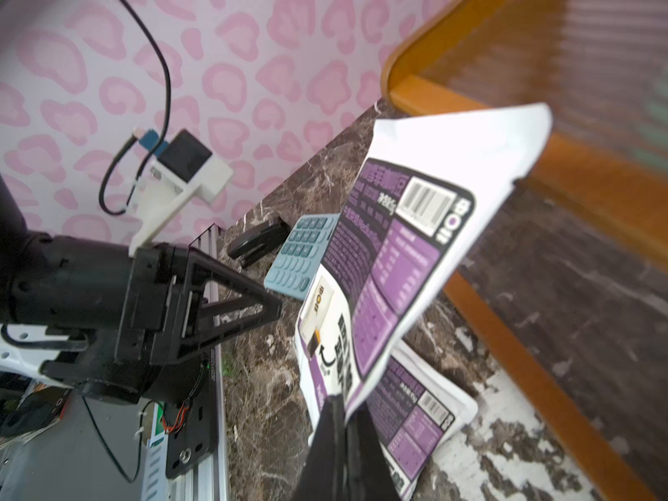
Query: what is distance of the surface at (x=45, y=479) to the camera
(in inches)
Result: 17.9
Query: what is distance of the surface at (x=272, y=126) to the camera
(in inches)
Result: 21.3
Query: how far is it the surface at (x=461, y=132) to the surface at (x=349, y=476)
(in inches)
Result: 3.3
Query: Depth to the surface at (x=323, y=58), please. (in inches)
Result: 19.8
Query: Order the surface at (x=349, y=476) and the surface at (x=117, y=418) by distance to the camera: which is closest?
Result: surface at (x=349, y=476)
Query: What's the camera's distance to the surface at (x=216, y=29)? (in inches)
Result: 17.2
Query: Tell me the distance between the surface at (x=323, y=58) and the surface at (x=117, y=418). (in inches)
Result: 25.3
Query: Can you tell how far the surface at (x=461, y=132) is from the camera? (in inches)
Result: 2.9
